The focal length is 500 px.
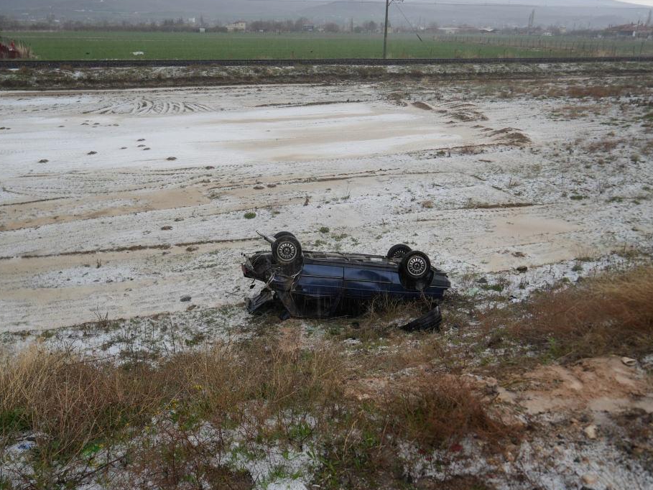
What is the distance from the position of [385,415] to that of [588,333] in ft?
10.5

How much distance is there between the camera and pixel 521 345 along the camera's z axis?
6.85 m

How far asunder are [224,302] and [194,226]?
4.09 m

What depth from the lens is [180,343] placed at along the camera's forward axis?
336 inches

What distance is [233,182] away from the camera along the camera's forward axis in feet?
54.9

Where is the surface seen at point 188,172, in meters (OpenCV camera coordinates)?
(-4.86, -2.53, 17.58)

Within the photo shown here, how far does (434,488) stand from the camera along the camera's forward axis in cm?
430

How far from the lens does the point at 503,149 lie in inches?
806

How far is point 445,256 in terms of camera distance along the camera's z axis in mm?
11883

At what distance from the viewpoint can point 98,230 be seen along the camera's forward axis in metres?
13.4

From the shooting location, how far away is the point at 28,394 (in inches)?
215

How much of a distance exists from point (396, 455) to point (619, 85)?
3760 cm

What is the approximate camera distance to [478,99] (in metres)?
30.6

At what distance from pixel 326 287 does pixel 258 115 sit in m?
19.8

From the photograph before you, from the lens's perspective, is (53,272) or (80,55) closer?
(53,272)

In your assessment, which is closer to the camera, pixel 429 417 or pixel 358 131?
pixel 429 417

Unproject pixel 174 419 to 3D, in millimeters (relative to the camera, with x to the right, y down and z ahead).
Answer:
(-1619, 1849, 5212)

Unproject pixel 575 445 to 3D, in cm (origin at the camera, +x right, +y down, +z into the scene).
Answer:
(228, 184, 460)

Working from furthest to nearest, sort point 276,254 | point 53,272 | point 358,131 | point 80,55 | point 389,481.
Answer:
point 80,55 > point 358,131 > point 53,272 > point 276,254 > point 389,481

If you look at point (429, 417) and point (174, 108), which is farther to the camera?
point (174, 108)

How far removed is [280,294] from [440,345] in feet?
9.80

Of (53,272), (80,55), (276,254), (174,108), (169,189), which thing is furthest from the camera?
(80,55)

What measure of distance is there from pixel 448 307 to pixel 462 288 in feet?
3.42
